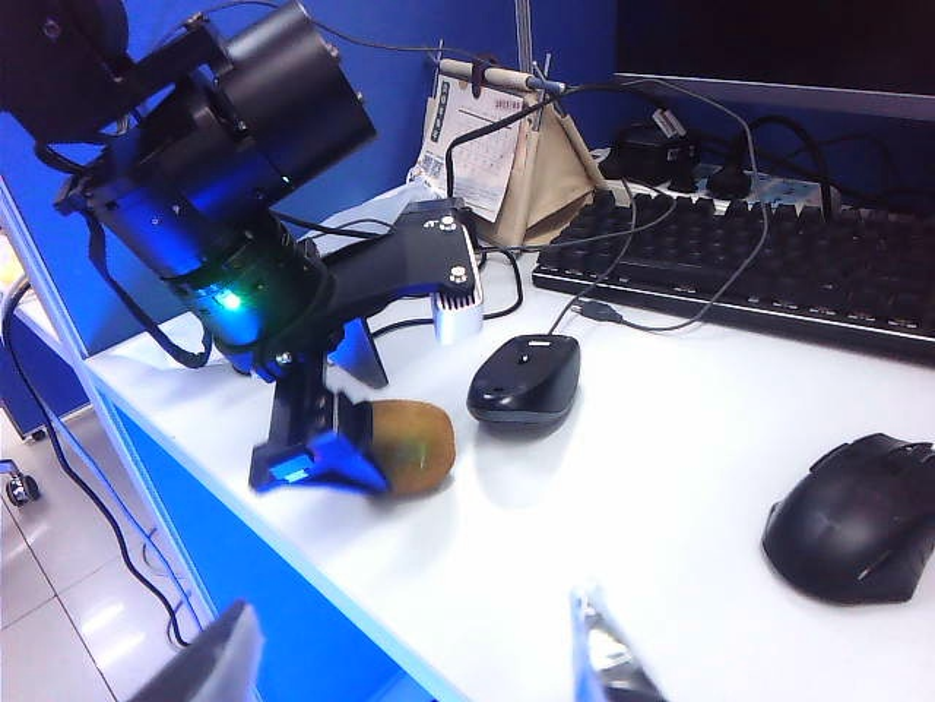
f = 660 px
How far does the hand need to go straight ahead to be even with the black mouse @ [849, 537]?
Around 152 mm
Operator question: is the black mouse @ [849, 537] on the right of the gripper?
Yes
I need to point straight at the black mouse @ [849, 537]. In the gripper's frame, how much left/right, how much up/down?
Right 173 mm / down 146 mm
